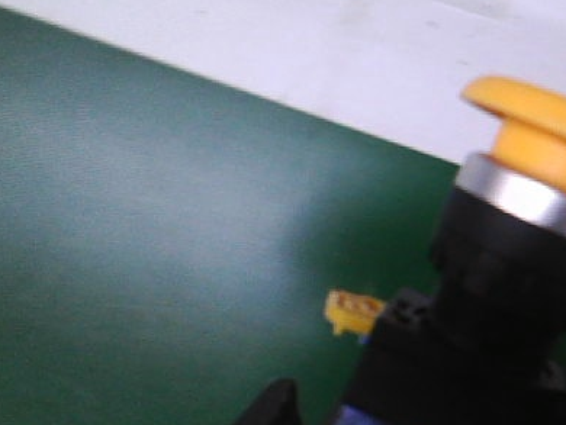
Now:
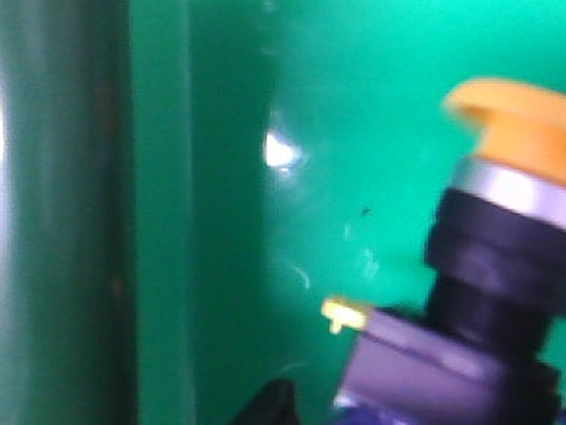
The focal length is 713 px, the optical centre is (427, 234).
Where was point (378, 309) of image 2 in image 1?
moved
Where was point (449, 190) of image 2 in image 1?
moved
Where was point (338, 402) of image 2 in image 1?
moved
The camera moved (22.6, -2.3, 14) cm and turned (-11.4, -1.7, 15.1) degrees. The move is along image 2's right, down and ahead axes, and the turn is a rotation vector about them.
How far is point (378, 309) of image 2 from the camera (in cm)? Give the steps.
Match in image 1: it moved, so can't triangulate
Estimated depth ≈ 10.6 cm
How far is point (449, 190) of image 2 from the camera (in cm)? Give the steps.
Match in image 1: it moved, so can't triangulate
Estimated depth ≈ 11.1 cm
